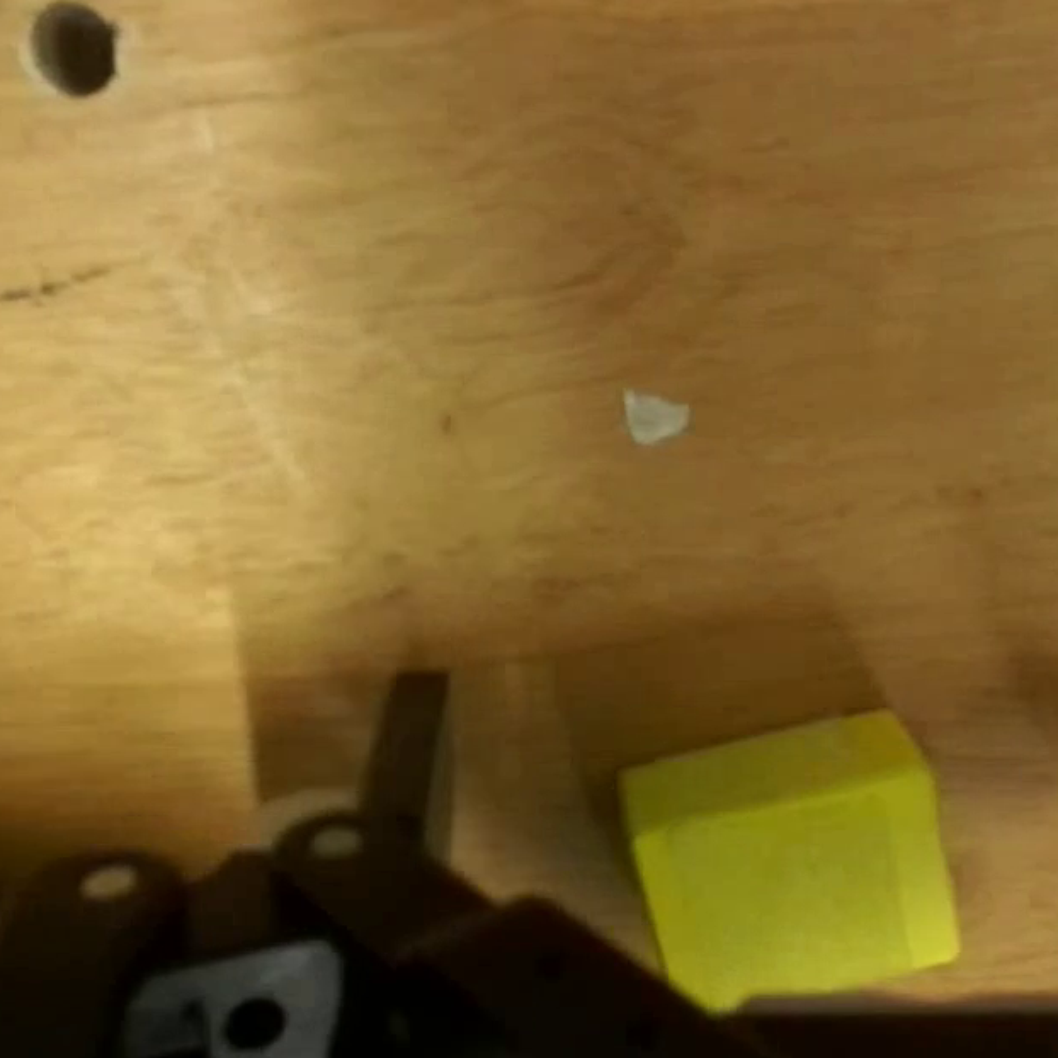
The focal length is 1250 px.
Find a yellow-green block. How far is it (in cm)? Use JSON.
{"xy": [783, 822], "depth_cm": 14.6}
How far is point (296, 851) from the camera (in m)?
0.112
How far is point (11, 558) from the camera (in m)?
0.155
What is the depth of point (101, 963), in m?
0.096
